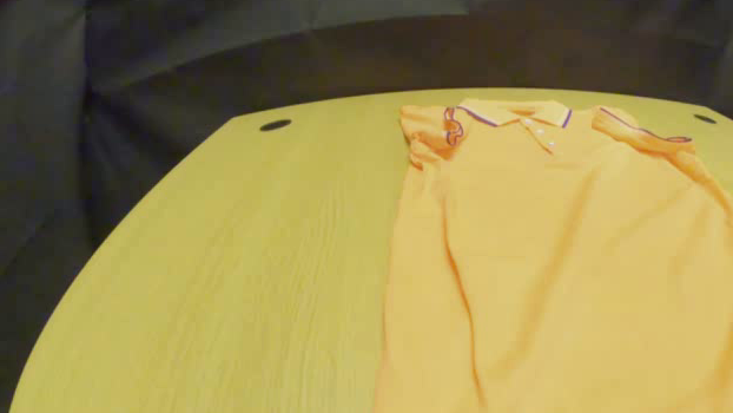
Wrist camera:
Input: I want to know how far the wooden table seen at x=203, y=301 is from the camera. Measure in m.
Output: 0.260
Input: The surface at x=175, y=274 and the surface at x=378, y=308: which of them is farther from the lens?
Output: surface at x=175, y=274
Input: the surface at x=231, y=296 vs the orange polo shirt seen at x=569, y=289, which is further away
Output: surface at x=231, y=296
